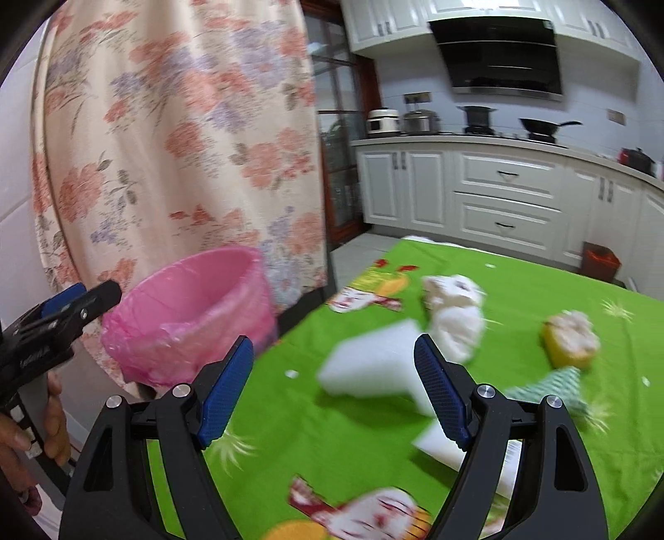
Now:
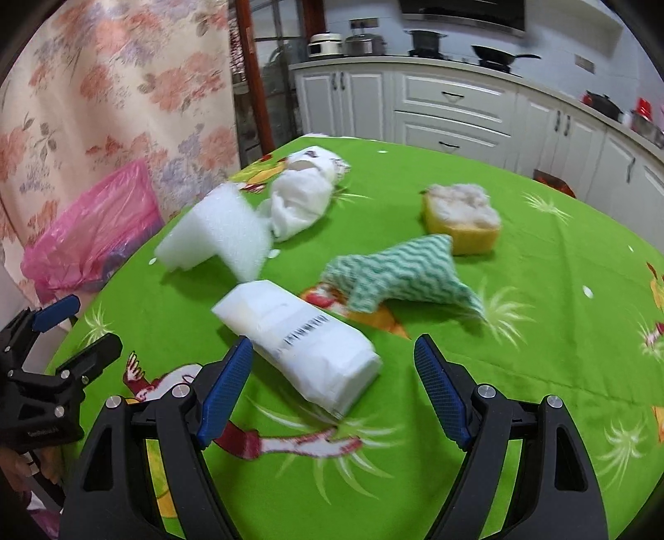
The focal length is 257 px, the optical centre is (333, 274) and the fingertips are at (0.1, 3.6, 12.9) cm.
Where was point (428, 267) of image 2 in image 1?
[571, 396]
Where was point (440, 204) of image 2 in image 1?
[562, 335]
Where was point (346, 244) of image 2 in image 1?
[501, 374]
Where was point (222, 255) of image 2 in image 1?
[412, 392]
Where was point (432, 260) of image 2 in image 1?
[572, 391]
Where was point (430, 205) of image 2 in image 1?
[554, 336]
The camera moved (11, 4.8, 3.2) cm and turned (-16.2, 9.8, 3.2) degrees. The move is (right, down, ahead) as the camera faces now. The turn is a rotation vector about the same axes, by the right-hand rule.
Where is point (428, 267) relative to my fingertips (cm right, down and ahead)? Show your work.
In image 1: (571, 396)
Lens distortion: too large to triangulate
Estimated depth ~ 13.2 cm
Right of the camera ~ 5.1 cm
Down from the camera ~ -0.4 cm
Offset = (right, down, depth) - fingertips = (5.1, -0.4, 13.2) - (0.1, 3.6, 12.9) = (5.0, -4.0, 0.3) cm
Between the fingers? no
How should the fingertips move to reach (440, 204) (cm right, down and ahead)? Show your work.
In image 1: (562, 335)
Lens distortion: too large to triangulate
Estimated depth ~ 18.0 cm
Right of the camera ~ 8.2 cm
Down from the camera ~ -5.4 cm
Offset = (right, down, depth) - fingertips = (8.2, -5.4, 18.0) - (0.1, 3.6, 12.9) = (8.1, -9.0, 5.1) cm
Between the fingers? no
